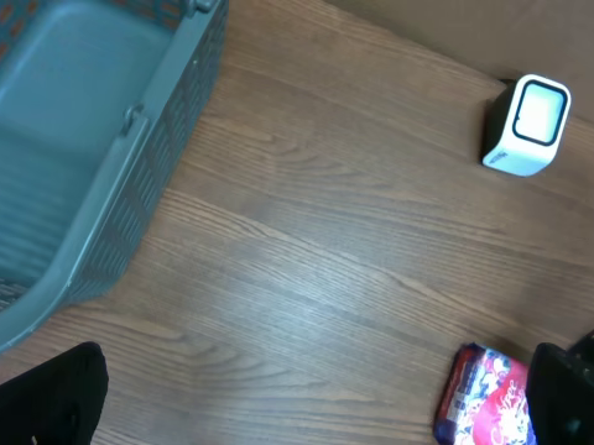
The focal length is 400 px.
Operator: What's the camera's distance to pixel (434, 63)? In centimetres, please. Answer in a sentence.
Robot: It's about 64.0 cm away.
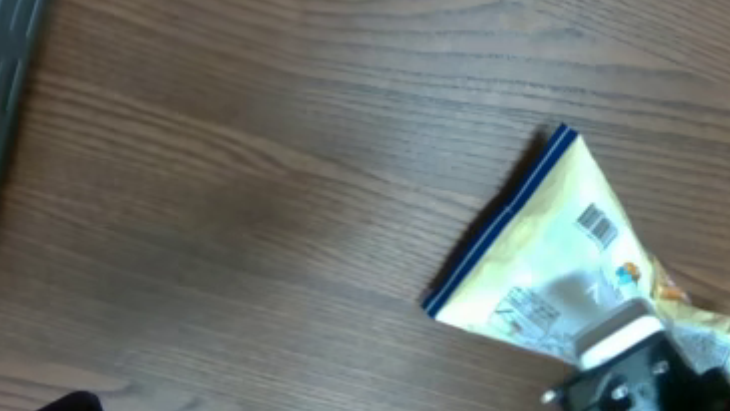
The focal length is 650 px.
Operator: What's the camera's distance to pixel (688, 135)? In centimetres, please. Answer in a sentence.
Robot: It's about 40.1 cm away.
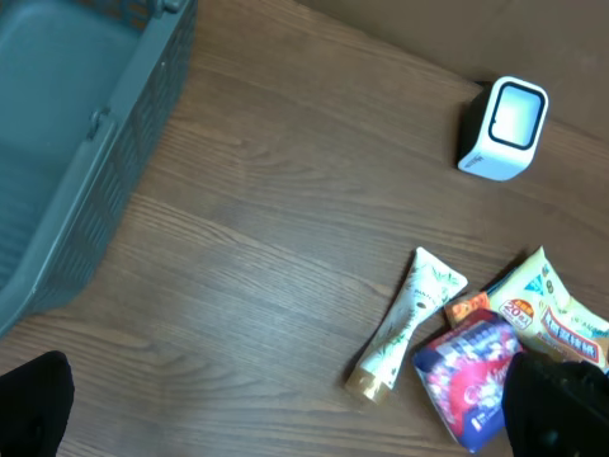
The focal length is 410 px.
Operator: What's the camera's distance to pixel (533, 229)? In centimetres, please. Answer in a sentence.
Robot: It's about 64.8 cm away.
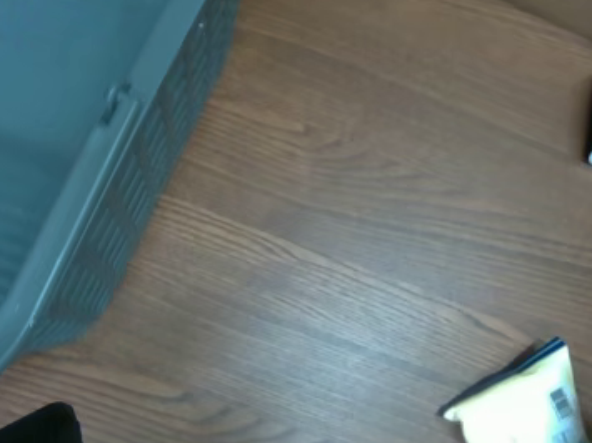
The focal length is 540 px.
Operator: What's the camera's distance to pixel (561, 290)? In centimetres, please. Answer in a sentence.
Robot: It's about 54.6 cm away.
